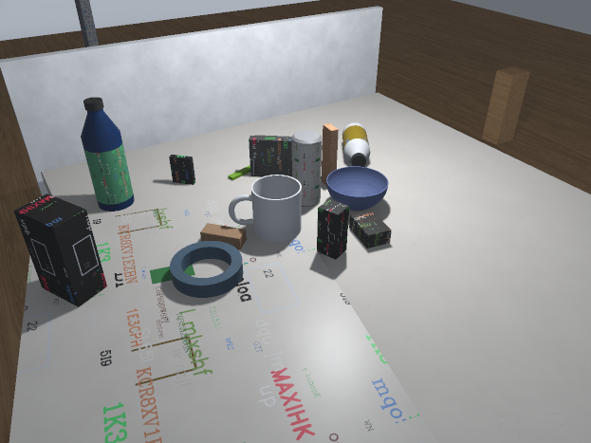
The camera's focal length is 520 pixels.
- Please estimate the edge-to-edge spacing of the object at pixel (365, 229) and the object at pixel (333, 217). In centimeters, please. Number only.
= 3
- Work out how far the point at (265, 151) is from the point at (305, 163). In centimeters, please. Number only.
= 14
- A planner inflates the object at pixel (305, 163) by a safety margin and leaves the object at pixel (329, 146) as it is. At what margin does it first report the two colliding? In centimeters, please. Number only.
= 4
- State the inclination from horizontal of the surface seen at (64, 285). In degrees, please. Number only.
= 90
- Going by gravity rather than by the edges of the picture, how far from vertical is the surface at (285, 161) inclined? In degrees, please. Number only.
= 0
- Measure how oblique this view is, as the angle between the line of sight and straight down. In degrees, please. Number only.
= 56
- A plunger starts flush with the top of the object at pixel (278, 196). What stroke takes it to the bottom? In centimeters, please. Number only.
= 8
